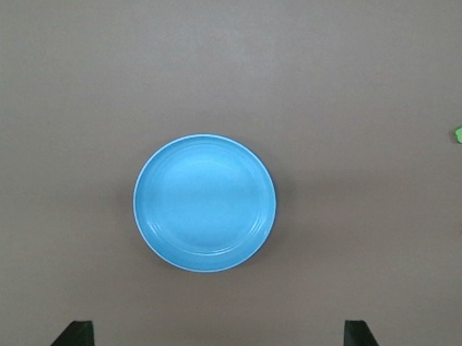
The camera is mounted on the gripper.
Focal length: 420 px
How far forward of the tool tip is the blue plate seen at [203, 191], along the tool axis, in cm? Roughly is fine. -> 44 cm.
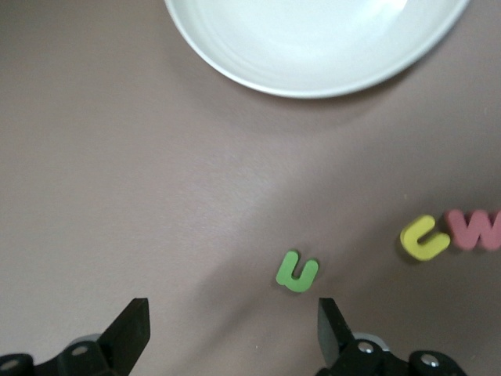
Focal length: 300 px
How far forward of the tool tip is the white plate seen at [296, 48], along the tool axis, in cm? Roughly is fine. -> 5 cm.
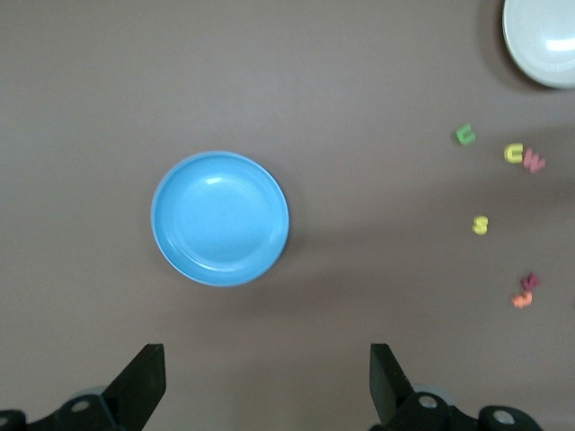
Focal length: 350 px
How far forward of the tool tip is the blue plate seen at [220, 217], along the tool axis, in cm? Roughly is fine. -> 36 cm.
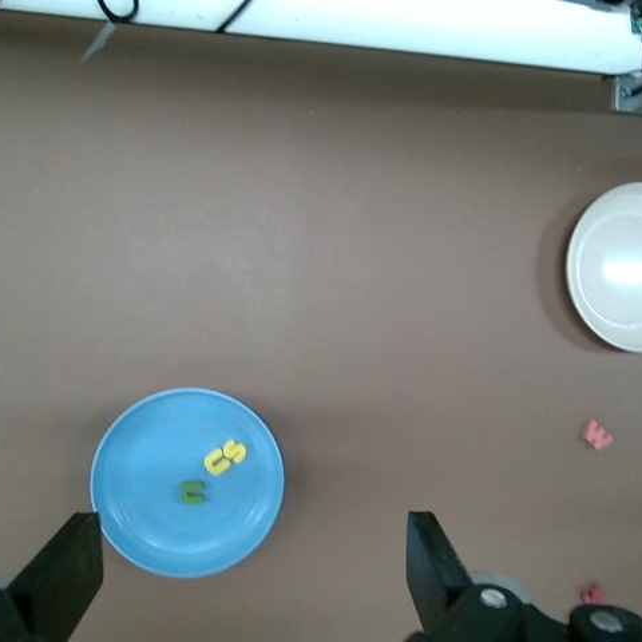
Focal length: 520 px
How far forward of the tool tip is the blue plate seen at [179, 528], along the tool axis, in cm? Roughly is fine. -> 37 cm.
